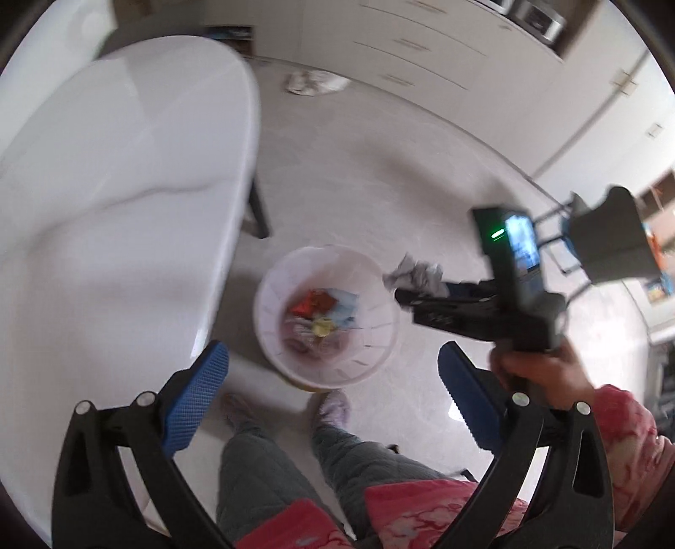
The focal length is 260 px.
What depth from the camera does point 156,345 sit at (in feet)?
0.588

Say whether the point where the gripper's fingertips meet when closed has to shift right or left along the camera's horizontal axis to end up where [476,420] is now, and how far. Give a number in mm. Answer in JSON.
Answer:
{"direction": "right", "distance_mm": 53}

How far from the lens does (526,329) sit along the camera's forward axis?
14.0cm

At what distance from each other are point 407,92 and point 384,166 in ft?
2.394

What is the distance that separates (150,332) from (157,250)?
77mm

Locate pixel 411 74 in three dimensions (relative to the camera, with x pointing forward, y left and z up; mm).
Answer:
(1250, -512, 1290)

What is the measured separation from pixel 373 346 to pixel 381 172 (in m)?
1.000

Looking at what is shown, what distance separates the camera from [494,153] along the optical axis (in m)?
1.480

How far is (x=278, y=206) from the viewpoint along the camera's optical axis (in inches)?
42.81

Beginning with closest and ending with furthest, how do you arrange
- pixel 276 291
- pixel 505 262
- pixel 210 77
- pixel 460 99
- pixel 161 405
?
pixel 161 405 → pixel 505 262 → pixel 210 77 → pixel 276 291 → pixel 460 99

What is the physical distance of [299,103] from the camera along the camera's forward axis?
1334mm

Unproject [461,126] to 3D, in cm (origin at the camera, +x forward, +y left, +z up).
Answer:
(143.1, -89.5, 103.0)

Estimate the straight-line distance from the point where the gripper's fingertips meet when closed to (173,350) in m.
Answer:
0.145

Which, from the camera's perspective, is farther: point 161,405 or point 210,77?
point 210,77

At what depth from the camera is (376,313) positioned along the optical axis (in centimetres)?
52.6

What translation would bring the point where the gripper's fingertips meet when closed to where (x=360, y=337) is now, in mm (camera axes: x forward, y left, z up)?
(455, -66, -109)

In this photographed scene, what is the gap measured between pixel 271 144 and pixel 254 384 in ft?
3.698

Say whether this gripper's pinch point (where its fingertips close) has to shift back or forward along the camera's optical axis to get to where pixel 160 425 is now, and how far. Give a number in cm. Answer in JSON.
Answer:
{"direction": "back", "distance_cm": 7.1}

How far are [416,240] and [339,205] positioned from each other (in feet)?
1.257

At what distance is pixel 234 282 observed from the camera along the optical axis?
96.1cm

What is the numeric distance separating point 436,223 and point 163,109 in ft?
3.888

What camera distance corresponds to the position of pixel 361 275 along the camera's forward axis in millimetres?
516

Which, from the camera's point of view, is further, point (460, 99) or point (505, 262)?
point (460, 99)

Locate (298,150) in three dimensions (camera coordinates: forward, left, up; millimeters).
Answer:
(1203, 175, 626)

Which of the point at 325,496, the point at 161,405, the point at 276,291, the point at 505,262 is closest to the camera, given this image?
the point at 161,405

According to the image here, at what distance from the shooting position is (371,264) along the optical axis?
0.468 meters

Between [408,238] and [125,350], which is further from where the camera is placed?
[408,238]
